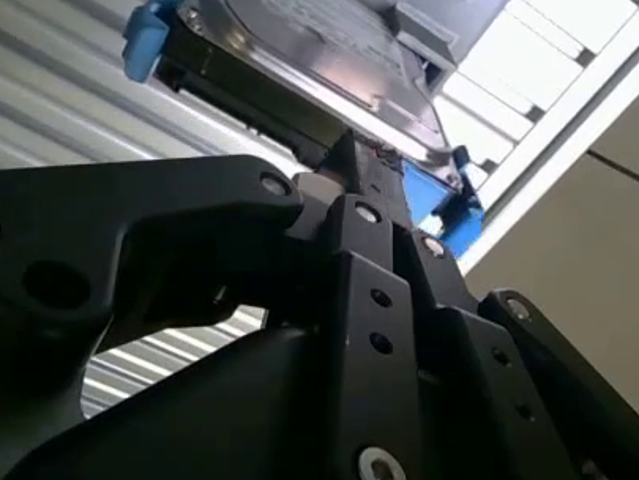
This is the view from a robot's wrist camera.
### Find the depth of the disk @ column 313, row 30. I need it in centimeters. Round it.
21 centimeters.

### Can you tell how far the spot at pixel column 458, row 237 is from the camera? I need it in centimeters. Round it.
19 centimeters.

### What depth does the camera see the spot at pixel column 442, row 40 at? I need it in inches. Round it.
12 inches.

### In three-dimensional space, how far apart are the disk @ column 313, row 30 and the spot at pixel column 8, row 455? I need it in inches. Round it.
7 inches.

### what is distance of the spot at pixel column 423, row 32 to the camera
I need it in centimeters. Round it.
30 centimeters.

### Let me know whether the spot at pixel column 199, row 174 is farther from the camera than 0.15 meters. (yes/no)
No.

